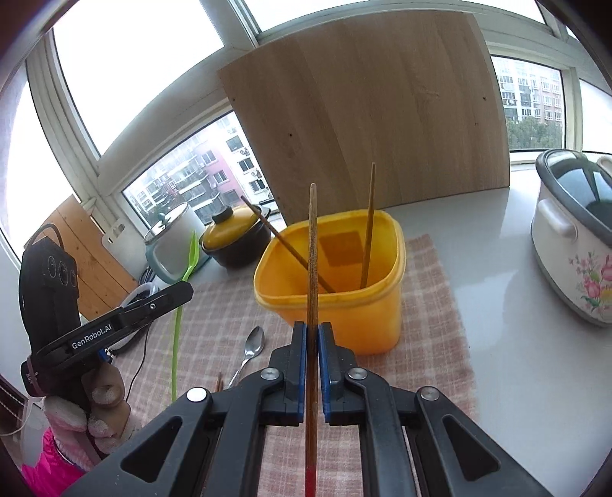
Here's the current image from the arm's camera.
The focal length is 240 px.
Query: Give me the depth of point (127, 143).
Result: ~46.7 cm
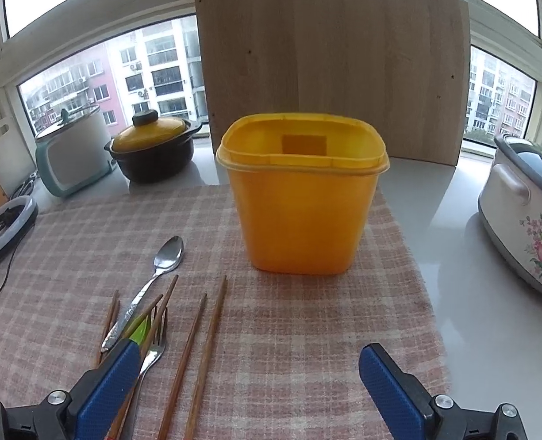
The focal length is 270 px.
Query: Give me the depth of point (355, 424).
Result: ~16.4 cm
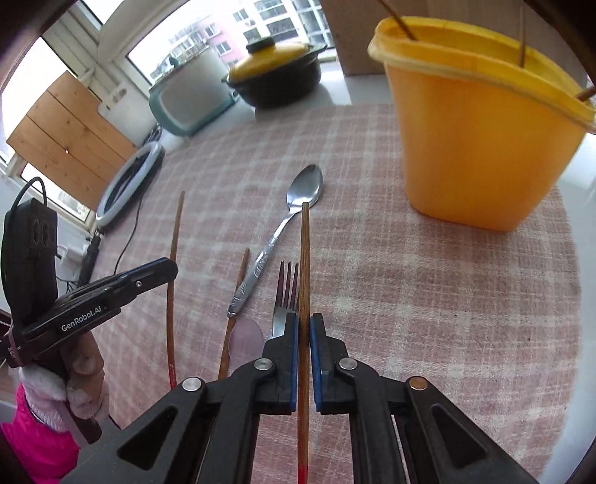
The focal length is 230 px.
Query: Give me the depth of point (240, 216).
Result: ~24.4 cm
